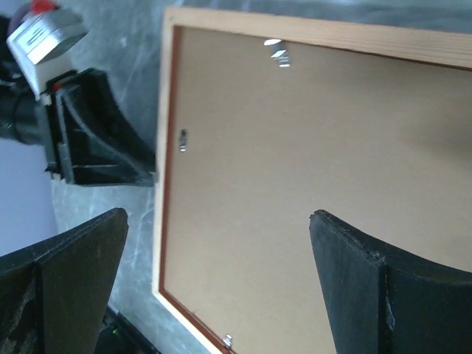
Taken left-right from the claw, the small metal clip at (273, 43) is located 0.036 m to the right.
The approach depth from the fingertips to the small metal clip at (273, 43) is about 0.140 m.
